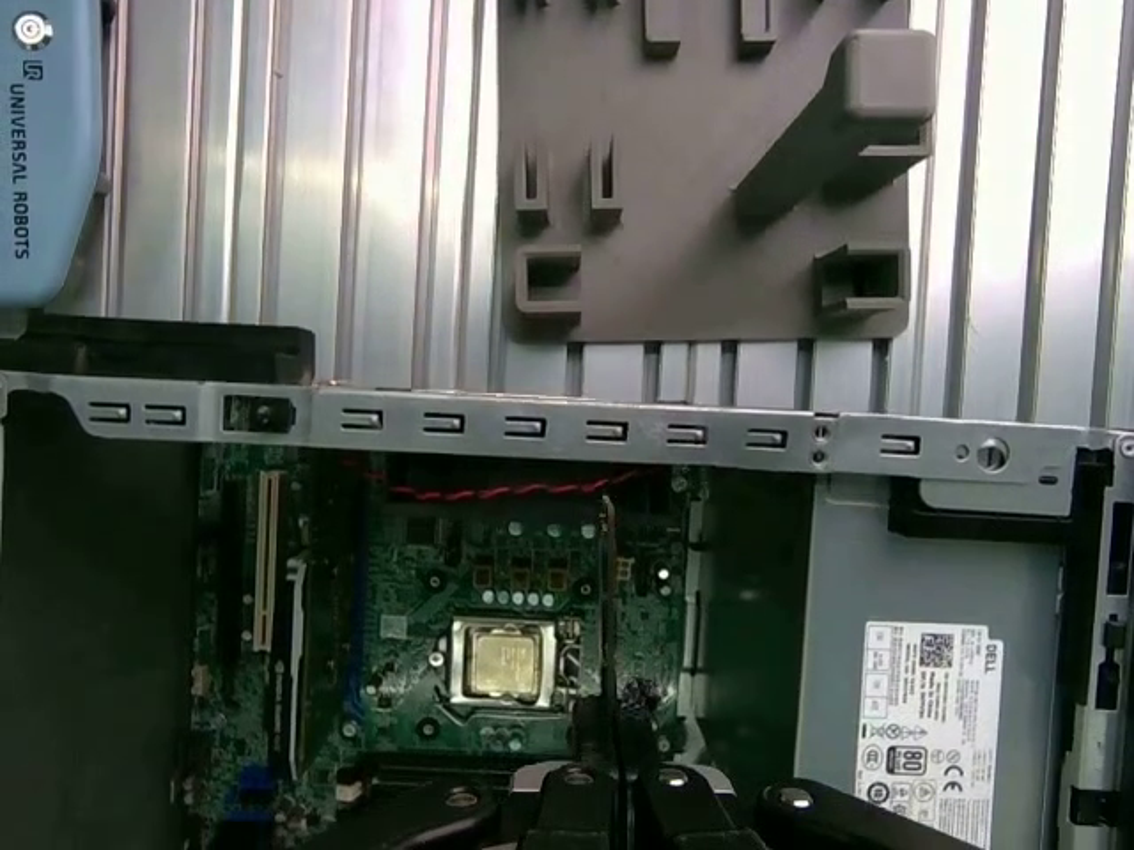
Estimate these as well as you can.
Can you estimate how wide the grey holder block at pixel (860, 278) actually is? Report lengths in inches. Approx. 1.7 inches.
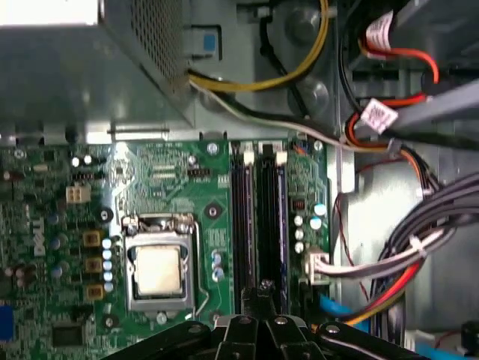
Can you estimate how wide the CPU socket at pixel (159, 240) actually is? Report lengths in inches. Approx. 1.8 inches.
